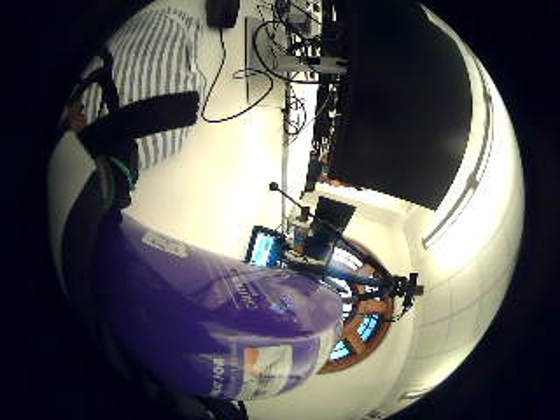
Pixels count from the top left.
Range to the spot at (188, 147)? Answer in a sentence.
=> From the viewpoint of this photo, the spot at (188, 147) is 16.6 cm away.
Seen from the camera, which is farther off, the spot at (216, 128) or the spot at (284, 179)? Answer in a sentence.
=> Ranking the spot at (216, 128) and the spot at (284, 179) by depth, the farther comes out as the spot at (284, 179).
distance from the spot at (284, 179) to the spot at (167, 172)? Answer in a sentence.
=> Going straight from the spot at (284, 179) to the spot at (167, 172) covers 53.2 cm.
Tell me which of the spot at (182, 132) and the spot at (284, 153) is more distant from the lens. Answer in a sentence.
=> Comparing the spot at (284, 153) and the spot at (182, 132), the more distant object is the spot at (284, 153).
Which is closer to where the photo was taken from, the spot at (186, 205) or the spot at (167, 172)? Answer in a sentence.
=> Checking the spot at (186, 205) against the spot at (167, 172), the one with less depth is the spot at (167, 172).
